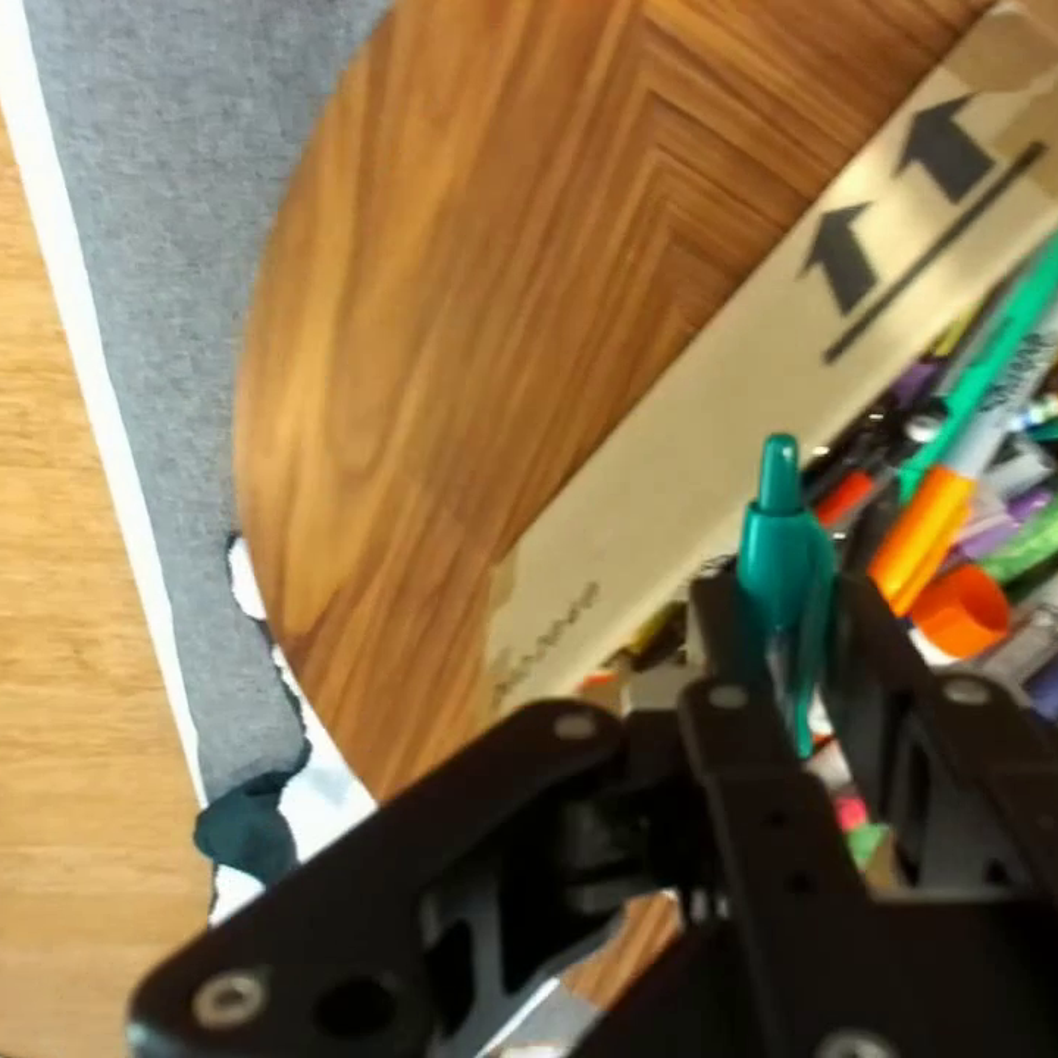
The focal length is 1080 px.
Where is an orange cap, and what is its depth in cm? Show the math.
Location: (958, 610)
Edge pixels: (933, 578), (985, 651)
Size in the image = √((985 − 933)² + (651 − 578)²) = 90 px
True size ≈ 2.8 cm
Distance from the camera = focal length × true size ÷ size in the image = 1080 × 2.8 ÷ 90 = 33.6 cm
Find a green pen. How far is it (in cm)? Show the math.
Location: (775, 550)
Edge pixels: (742, 596), (835, 596)
Size in the image = 835 − 742 = 93 px
True size ≈ 1.4 cm
Distance from the camera = focal length × true size ÷ size in the image = 1080 × 1.4 ÷ 93 = 16.3 cm
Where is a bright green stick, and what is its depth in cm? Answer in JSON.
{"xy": [1017, 326], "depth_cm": 27.9}
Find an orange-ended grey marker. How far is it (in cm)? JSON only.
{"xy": [926, 532], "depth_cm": 31.8}
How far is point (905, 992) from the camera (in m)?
0.075
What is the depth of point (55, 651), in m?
1.674
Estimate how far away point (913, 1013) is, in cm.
7.3
